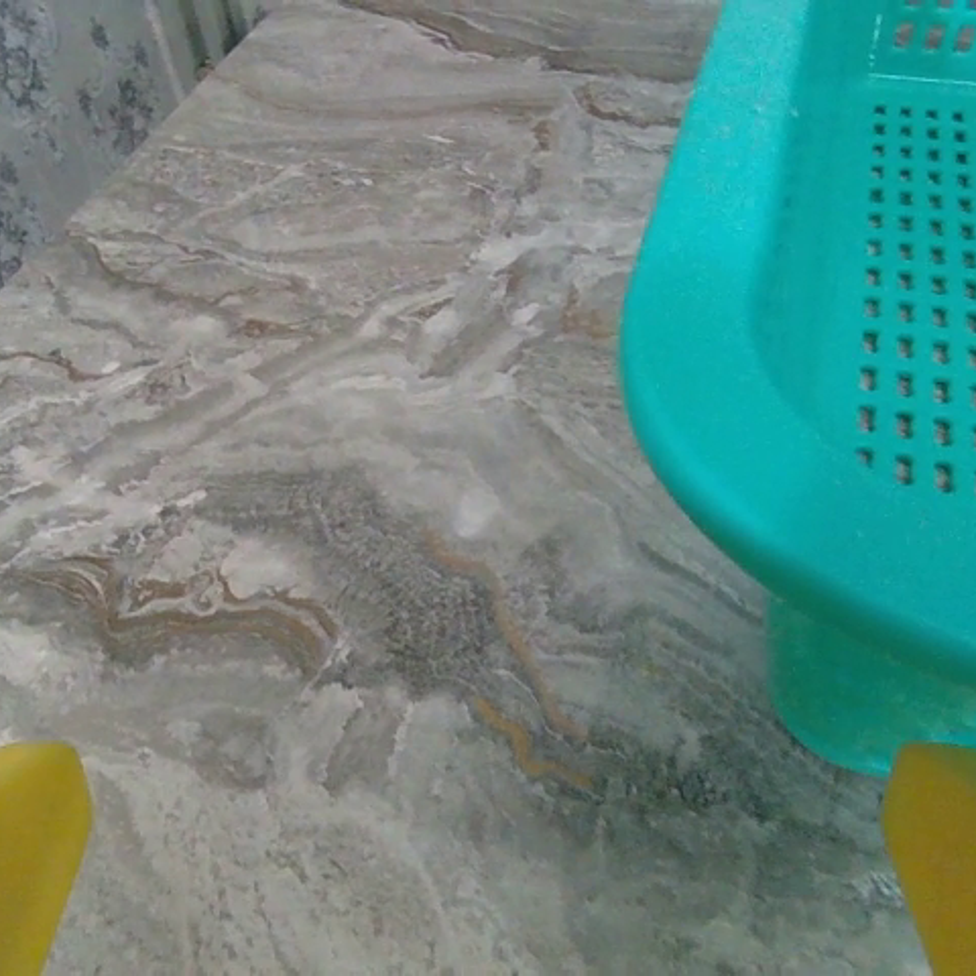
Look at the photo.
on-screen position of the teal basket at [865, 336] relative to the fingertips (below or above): above
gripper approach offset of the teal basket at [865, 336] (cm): 15.2
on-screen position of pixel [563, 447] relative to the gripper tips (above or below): above
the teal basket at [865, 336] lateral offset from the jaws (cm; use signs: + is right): 10.7
